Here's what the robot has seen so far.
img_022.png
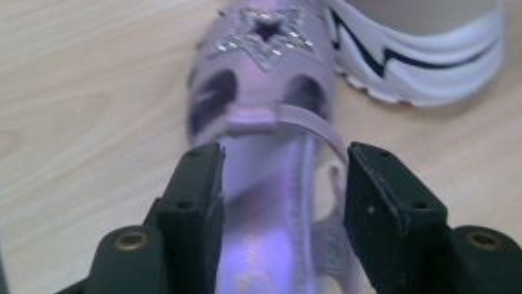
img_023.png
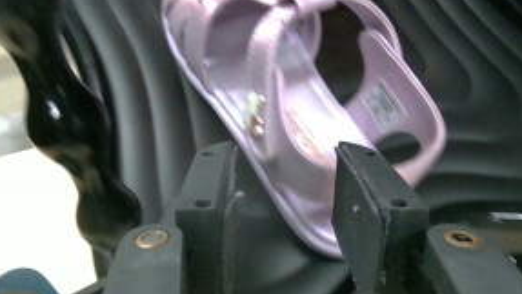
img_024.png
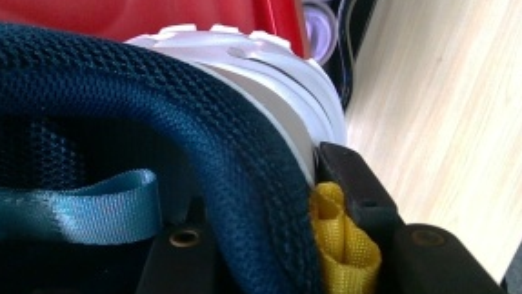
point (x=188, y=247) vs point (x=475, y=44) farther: point (x=475, y=44)
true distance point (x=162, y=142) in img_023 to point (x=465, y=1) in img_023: 0.213 metres
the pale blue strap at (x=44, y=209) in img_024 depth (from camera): 0.087 metres
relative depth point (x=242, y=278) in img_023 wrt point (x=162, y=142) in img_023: -0.029 metres
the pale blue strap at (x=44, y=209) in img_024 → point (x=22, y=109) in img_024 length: 0.025 metres
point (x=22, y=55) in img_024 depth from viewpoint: 0.071 metres
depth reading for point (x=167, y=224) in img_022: 0.073 metres
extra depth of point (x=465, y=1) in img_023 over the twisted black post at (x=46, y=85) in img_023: 0.184 metres
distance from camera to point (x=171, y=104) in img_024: 0.075 metres
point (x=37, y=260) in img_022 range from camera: 0.174 metres
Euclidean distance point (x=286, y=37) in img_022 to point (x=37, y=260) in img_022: 0.151 metres
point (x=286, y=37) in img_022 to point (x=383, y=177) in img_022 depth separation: 0.089 metres
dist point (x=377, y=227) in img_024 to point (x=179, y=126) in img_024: 0.044 metres
